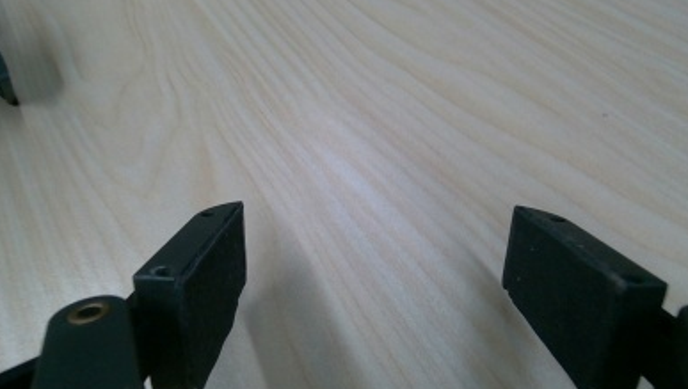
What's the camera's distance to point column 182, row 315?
That's 2.3 inches.
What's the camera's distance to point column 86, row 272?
That's 4.4 inches.
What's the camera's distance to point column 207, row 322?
That's 2.6 inches.
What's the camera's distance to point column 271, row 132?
That's 5.6 inches.
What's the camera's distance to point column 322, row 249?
That's 4.5 inches.
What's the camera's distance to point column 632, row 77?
That's 6.1 inches.
